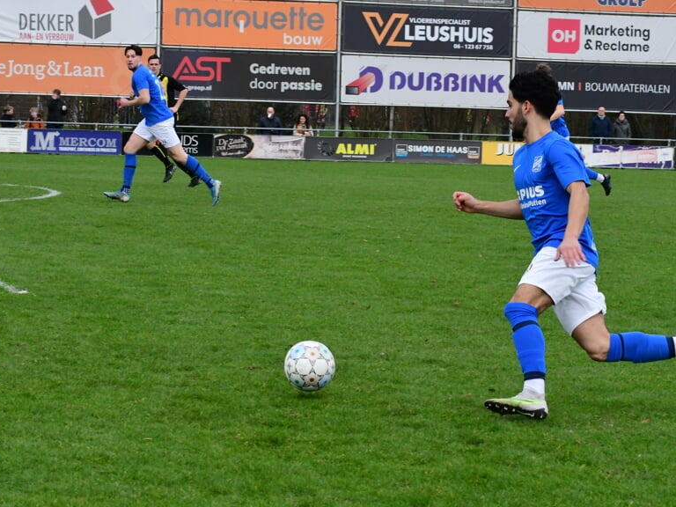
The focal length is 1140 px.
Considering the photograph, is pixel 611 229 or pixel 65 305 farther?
pixel 611 229

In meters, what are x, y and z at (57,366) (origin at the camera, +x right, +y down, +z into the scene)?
(-1.56, 0.63, 6.31)

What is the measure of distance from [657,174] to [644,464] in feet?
80.3

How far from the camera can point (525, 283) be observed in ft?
18.2

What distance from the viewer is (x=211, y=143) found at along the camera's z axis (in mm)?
30460

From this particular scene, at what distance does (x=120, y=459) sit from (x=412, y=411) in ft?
5.13

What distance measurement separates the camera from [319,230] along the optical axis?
43.6ft

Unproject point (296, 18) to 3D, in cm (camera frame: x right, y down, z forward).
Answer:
(-119, -669, 3257)

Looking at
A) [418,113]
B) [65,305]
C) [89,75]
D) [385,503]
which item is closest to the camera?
[385,503]

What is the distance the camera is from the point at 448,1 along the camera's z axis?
3292cm

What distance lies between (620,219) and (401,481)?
11.8 metres

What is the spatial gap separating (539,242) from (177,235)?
7128 mm

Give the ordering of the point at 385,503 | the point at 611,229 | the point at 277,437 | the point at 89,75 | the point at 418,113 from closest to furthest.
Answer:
the point at 385,503
the point at 277,437
the point at 611,229
the point at 89,75
the point at 418,113

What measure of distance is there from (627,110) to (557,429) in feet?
98.7

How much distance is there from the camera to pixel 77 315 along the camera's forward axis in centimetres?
781

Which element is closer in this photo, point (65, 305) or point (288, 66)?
point (65, 305)

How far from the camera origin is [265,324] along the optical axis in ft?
25.4

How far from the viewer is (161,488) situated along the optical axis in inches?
170

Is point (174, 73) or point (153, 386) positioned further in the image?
point (174, 73)

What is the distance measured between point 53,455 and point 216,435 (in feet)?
2.46

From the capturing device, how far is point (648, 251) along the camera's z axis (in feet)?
40.5

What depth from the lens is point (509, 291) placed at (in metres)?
9.45

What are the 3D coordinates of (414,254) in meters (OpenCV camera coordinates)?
(0.76, 0.01, 11.46)
